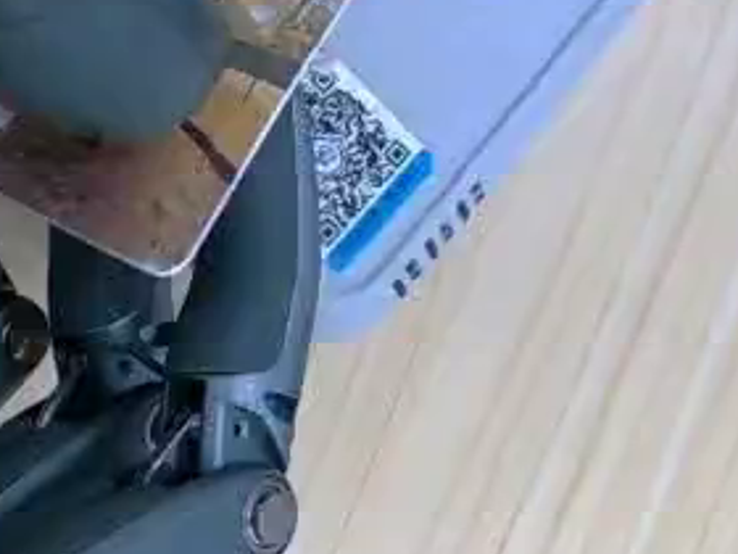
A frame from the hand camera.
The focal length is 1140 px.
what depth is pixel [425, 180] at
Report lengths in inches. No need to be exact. 7 in
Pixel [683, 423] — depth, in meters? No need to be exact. 0.23 m
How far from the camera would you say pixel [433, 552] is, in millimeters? 216 mm
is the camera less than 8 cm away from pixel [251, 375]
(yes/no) no
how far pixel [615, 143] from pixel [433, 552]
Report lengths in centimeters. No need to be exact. 8 cm
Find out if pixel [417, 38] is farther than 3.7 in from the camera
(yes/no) yes
